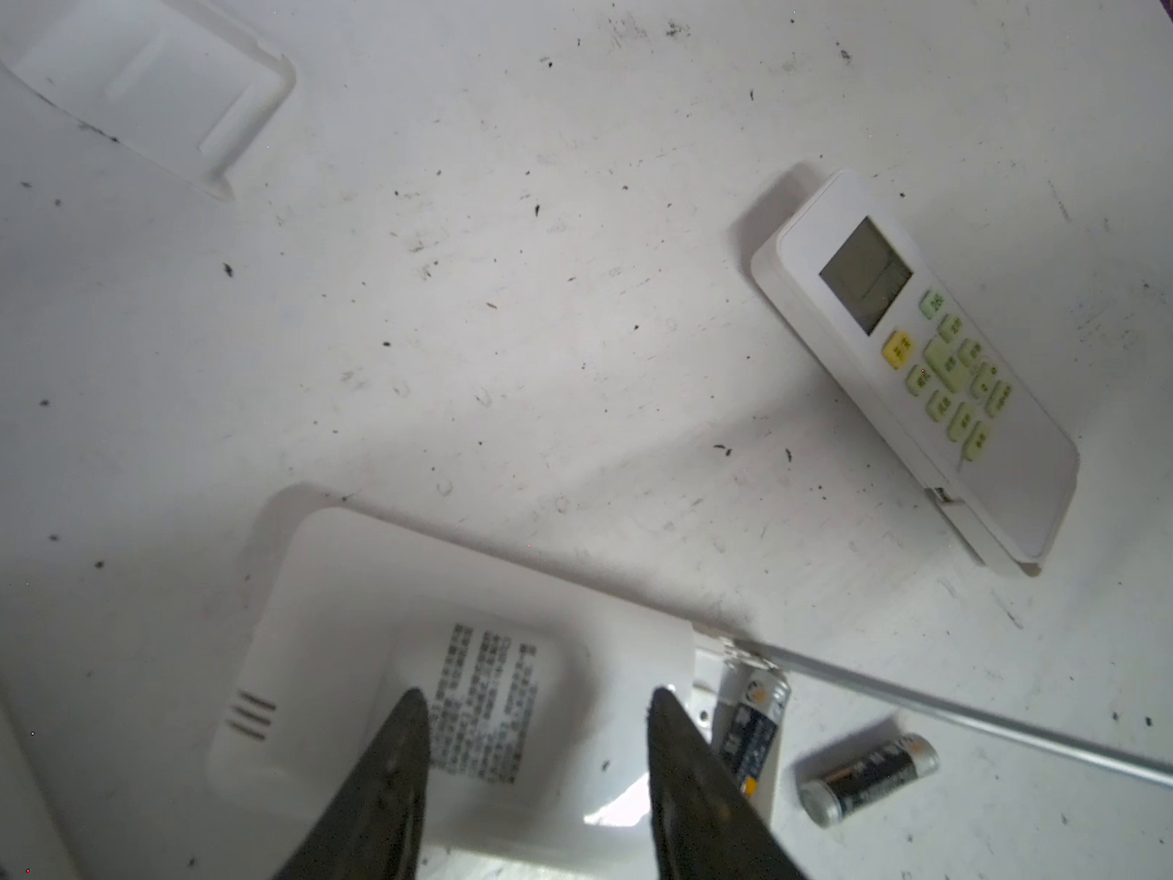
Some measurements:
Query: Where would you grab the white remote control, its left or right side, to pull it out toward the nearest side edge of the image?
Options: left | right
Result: right
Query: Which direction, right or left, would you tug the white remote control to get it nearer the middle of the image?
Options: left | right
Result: left
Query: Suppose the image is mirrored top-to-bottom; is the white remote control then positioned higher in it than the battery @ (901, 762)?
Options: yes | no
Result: no
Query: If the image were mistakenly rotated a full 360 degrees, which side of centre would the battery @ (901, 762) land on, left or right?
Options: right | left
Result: right
